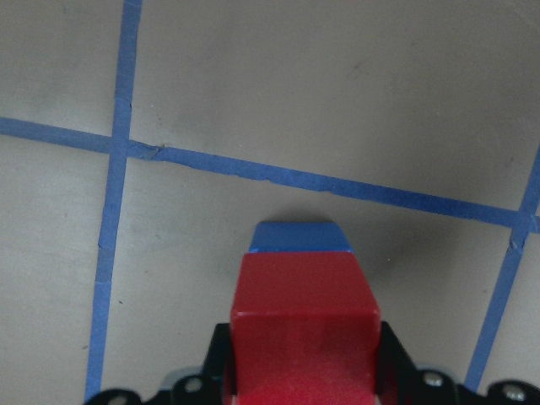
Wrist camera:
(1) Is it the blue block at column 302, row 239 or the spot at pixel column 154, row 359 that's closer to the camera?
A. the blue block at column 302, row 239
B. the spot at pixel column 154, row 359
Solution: A. the blue block at column 302, row 239
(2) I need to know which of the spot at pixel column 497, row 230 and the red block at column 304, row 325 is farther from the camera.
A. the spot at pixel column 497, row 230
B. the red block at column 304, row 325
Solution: A. the spot at pixel column 497, row 230
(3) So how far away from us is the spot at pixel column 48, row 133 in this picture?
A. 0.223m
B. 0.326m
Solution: A. 0.223m
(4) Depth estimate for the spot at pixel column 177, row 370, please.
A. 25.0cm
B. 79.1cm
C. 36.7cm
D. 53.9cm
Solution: A. 25.0cm
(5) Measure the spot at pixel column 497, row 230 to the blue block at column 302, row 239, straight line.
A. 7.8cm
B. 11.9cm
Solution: B. 11.9cm
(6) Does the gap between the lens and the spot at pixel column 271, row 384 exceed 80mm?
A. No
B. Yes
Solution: B. Yes
